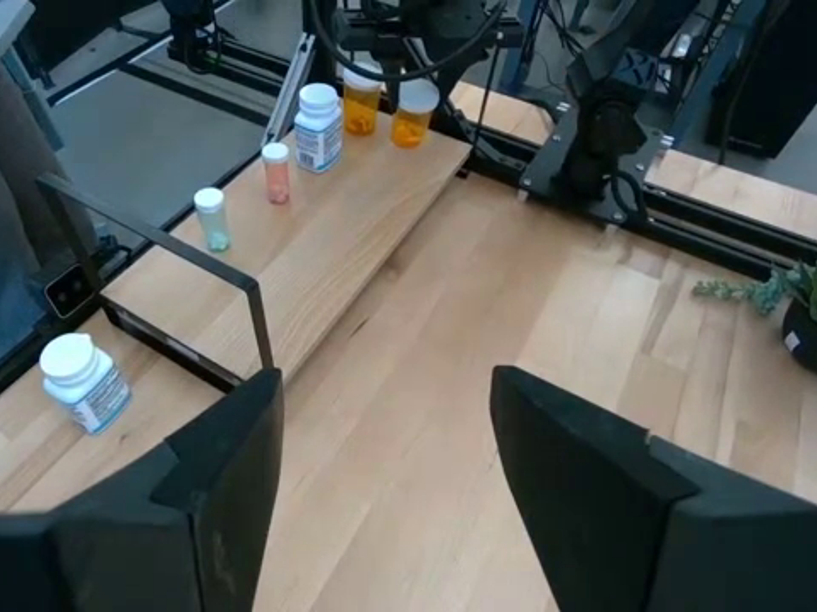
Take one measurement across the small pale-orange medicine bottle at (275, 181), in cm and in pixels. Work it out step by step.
Real size ≈ 6.3 cm
Edges: (275, 143), (275, 203)
Apparent size = 203 - 143 = 60 px
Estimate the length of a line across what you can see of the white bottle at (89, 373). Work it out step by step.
Real size ≈ 4.7 cm
Edges: (61, 401), (107, 356)
Apparent size = √((107 - 61)² + (401 - 356)²) = 64 px
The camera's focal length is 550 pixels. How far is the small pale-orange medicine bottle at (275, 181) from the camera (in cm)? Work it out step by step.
Distance = focal length · real size / apparent size = 550 · 6.3 / 60 = 57.8 cm
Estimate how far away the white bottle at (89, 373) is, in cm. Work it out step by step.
Distance = focal length · real size / apparent size = 550 · 4.7 / 64 = 40.4 cm
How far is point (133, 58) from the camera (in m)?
2.600
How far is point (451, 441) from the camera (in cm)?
46.5
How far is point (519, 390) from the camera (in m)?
0.093
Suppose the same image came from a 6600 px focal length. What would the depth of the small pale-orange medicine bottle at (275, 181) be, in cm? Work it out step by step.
Distance = focal length · real size / apparent size = 6600 · 6.3 / 60 = 693.0 cm
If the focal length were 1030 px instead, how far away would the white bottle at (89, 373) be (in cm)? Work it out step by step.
Distance = focal length · real size / apparent size = 1030 · 4.7 / 64 = 75.6 cm
